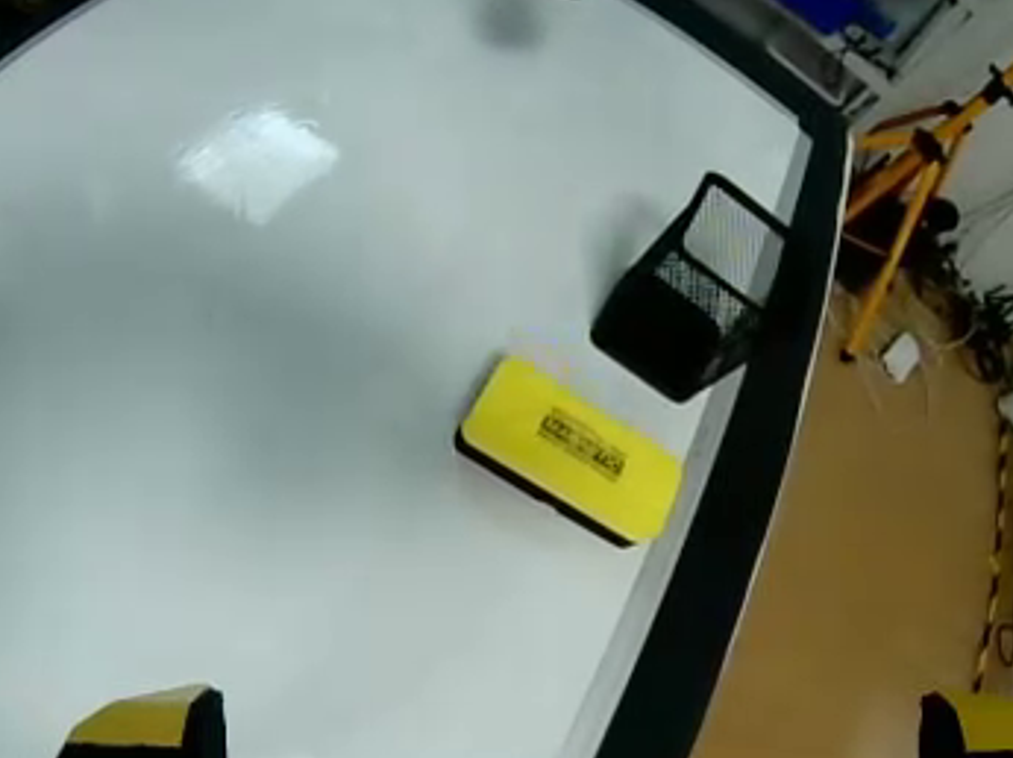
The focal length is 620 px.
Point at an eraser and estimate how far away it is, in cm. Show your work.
Location: (565, 448)
Edges: (476, 393), (668, 512)
Size in pixels = √((668 - 476)² + (512 - 393)²) = 226 px
Actual size ≈ 11.1 cm
Depth = focal length × actual size / size in pixels = 620 × 11.1 / 226 = 30.5 cm
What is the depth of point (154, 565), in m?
0.221
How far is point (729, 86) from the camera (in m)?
0.544
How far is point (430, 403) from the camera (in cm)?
30.2
